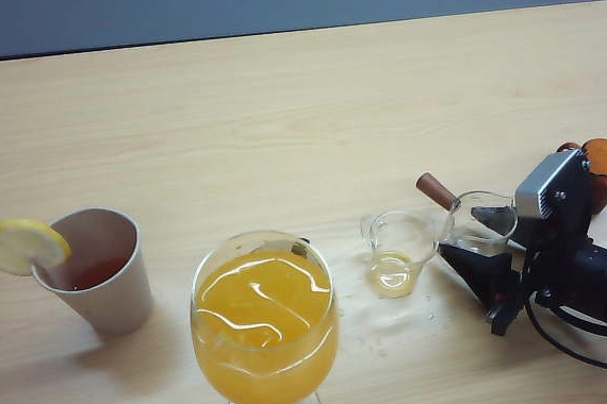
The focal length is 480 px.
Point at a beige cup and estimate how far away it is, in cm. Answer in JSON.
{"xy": [102, 238], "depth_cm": 39.3}
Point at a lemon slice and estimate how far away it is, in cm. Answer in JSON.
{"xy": [15, 243], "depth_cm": 33.5}
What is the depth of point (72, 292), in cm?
33.2
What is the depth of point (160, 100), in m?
0.591
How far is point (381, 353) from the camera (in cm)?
42.0
